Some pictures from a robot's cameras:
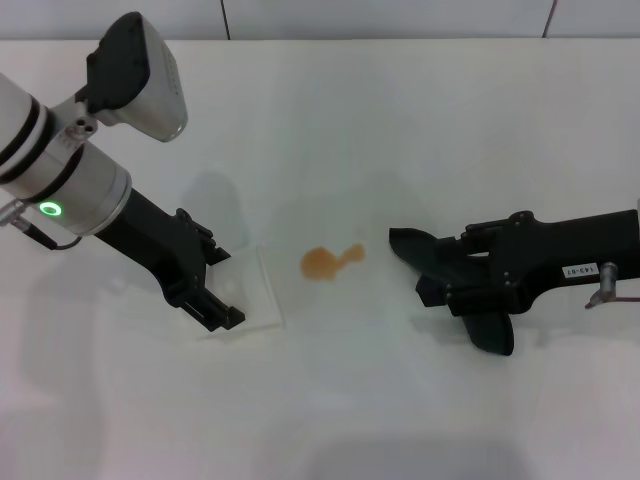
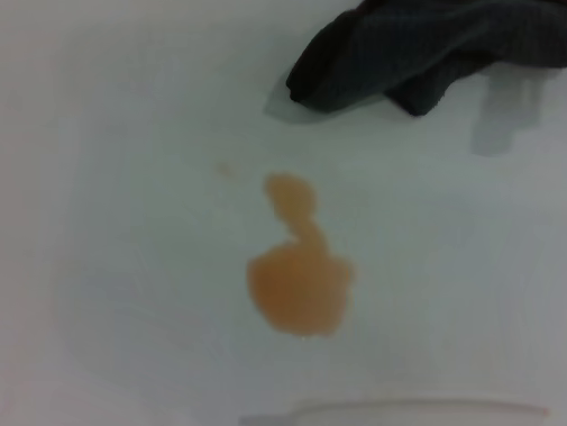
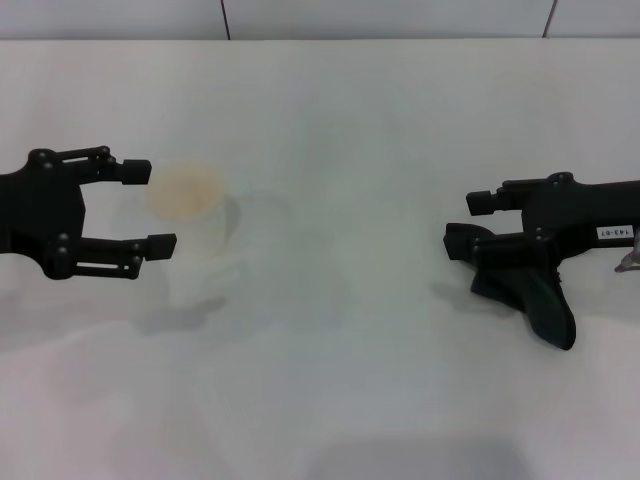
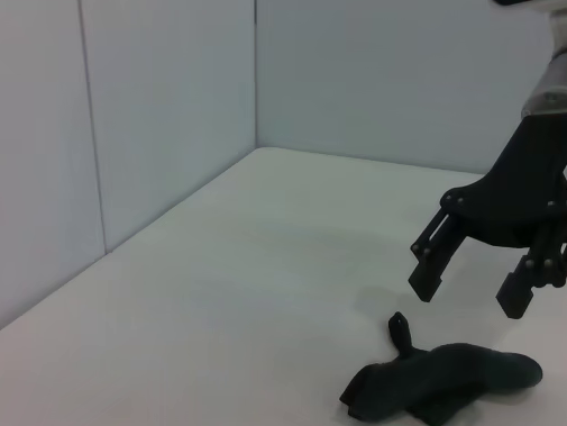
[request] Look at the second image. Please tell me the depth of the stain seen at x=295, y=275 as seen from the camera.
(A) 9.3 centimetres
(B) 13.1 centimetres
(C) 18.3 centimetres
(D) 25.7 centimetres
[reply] D
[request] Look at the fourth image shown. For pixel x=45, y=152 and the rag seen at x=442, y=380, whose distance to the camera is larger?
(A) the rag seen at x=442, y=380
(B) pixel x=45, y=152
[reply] B
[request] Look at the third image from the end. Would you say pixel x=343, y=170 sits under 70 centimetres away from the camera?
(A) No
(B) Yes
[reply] B
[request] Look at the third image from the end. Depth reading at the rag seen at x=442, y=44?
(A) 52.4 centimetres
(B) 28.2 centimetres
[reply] B
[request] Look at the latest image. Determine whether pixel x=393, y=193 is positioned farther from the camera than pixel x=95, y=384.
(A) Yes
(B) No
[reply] A
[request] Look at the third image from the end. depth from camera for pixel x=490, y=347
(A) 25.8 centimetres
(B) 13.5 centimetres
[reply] A
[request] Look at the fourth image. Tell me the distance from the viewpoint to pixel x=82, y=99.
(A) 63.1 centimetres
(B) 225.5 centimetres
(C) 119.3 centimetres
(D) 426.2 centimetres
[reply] A
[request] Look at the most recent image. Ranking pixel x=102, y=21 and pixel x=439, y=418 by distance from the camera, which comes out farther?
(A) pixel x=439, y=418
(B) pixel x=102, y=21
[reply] B
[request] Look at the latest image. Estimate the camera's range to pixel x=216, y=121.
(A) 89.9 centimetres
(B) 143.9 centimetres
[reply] A
